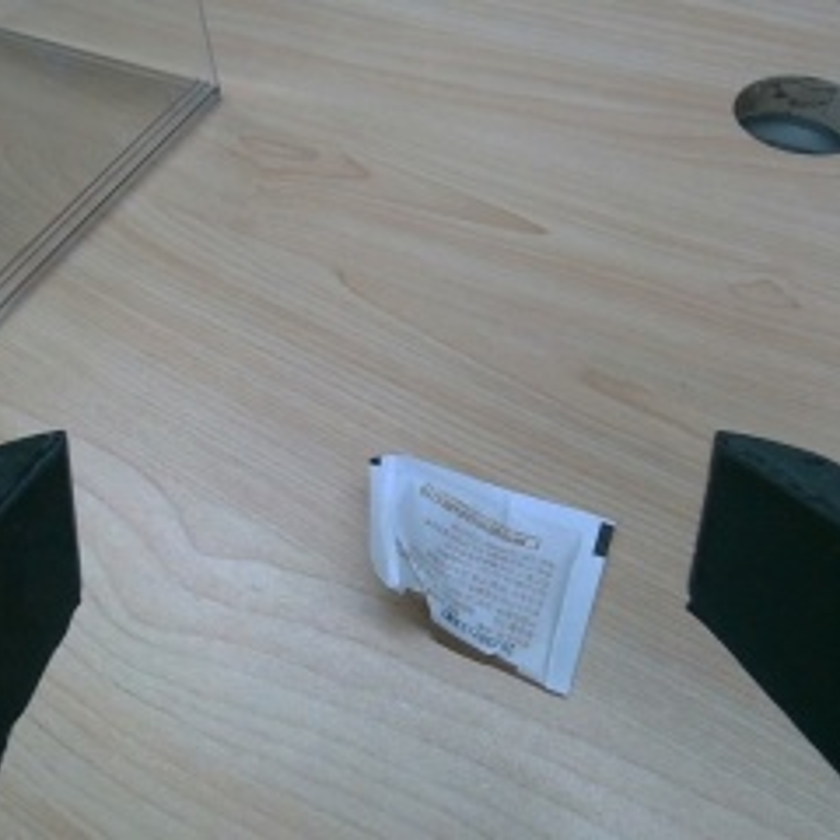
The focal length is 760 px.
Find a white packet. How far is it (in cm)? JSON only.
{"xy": [484, 547], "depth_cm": 20.2}
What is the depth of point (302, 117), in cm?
32.1
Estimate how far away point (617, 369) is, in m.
0.235
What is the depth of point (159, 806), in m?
0.180
